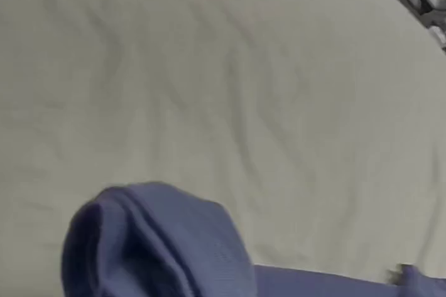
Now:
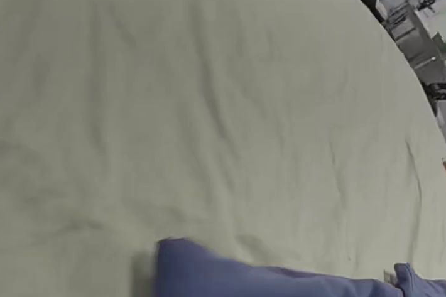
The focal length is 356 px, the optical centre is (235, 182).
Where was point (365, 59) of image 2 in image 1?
[394, 67]
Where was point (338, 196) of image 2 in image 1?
[344, 205]
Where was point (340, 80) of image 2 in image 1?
[360, 96]
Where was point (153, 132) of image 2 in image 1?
[184, 168]
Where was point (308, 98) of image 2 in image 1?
[322, 121]
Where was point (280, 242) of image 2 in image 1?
[283, 245]
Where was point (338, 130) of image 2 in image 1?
[351, 145]
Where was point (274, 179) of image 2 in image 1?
[282, 196]
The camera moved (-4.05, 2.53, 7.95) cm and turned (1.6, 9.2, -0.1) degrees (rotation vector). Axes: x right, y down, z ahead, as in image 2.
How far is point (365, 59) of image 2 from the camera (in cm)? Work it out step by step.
Same point in image 1: (394, 67)
Lens distortion: too large to triangulate
Estimated depth ~ 67.4 cm
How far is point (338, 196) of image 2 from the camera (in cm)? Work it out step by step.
Same point in image 1: (344, 205)
Lens distortion: small
Corrected for the turn = (344, 205) rotated by (-1.6, -9.2, 0.1) degrees = (284, 214)
Disparity in x = 284 - 338 = -54 px
Pixels from centre = 284 - 235 = 49 px
Depth = (focal length * move right - pixels from centre * move ahead) / disparity = (356 * (-4.05) - 49 * 7.95) / (-54) = (-1441.8 - 389.55) / (-54) = -1831.35 / (-54) = 33.9 cm
